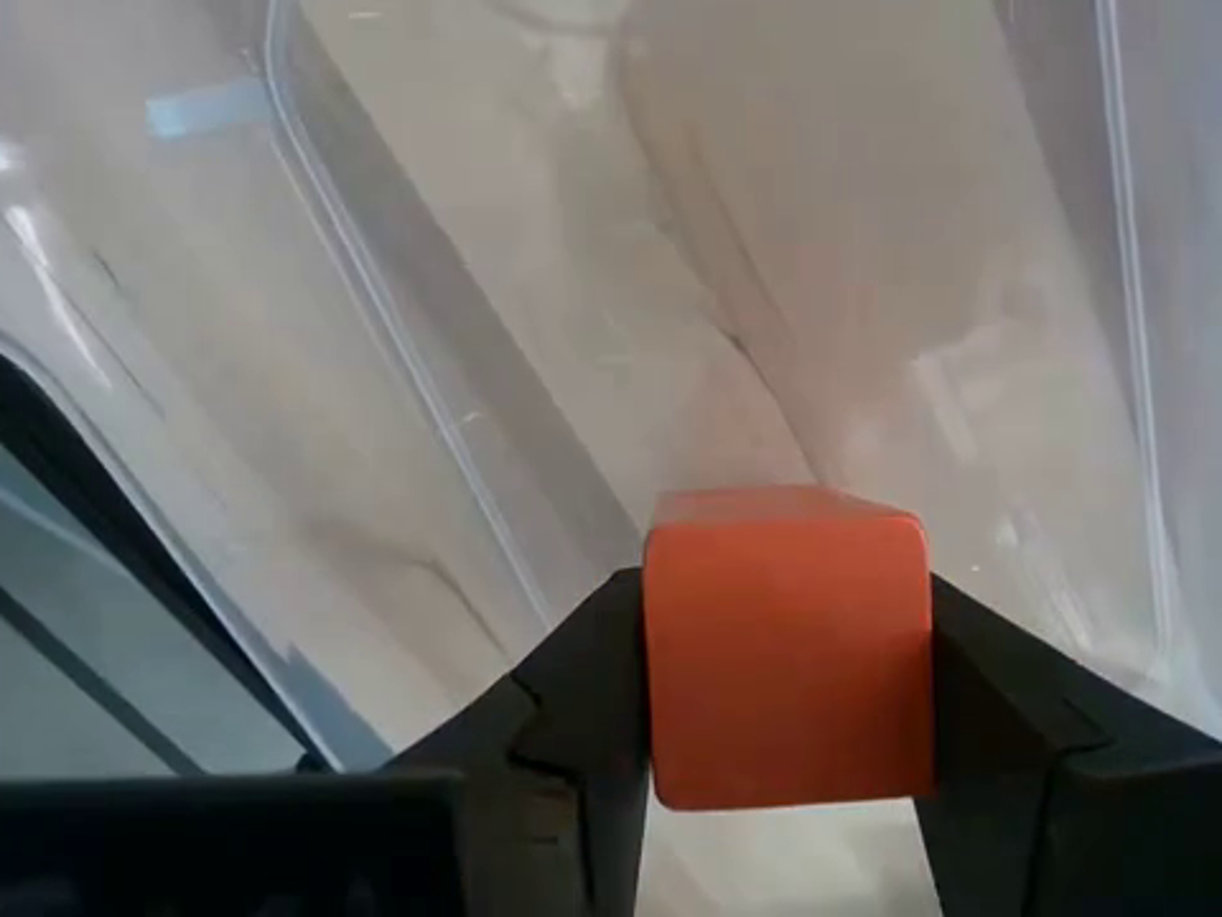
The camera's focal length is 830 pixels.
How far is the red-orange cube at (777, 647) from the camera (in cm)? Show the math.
Real size ≈ 2.9 cm
Edge pixels: (645, 654), (929, 639)
Size in pixels = √((929 − 645)² + (654 − 639)²) = 284 px
Distance from the camera = focal length × real size / size in pixels = 830 × 2.9 / 284 = 8.5 cm
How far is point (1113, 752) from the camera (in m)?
0.06
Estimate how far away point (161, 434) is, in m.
0.17
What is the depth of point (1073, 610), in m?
0.16
